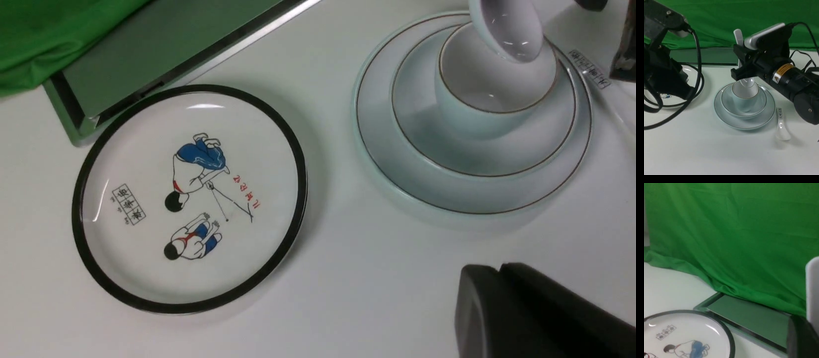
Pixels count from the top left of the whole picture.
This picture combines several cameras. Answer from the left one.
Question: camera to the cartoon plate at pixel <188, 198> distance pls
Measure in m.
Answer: Roughly 0.371 m.

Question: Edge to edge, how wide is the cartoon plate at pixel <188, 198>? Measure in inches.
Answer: Maybe 7.4 in.

